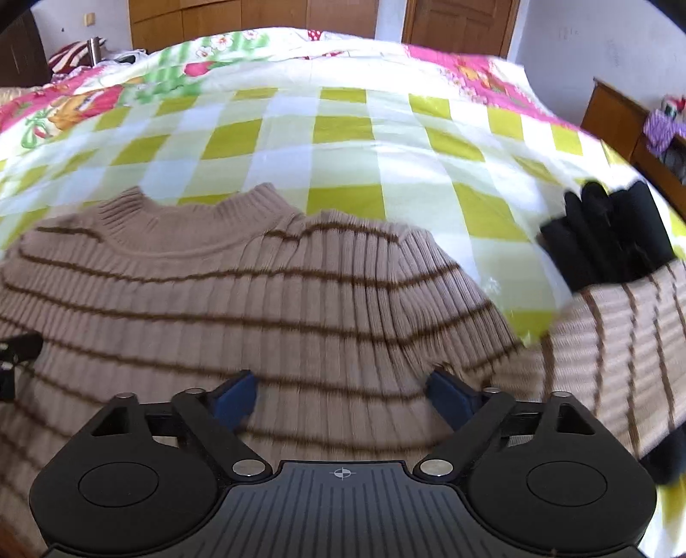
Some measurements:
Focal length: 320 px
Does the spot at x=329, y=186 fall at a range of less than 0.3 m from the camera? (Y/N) Y
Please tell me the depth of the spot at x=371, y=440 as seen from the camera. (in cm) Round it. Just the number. 12
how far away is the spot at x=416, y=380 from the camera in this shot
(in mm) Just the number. 132
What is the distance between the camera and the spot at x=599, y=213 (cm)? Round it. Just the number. 18
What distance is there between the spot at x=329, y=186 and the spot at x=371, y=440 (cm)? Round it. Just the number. 19
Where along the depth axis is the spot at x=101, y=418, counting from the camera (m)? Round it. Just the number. 0.06
